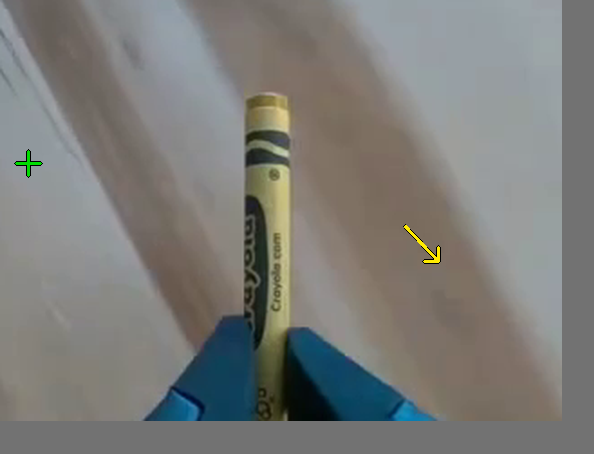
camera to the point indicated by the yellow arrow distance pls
approximately 17 centimetres
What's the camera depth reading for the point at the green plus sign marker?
approximately 15 centimetres
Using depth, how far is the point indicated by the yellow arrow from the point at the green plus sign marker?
approximately 12 centimetres
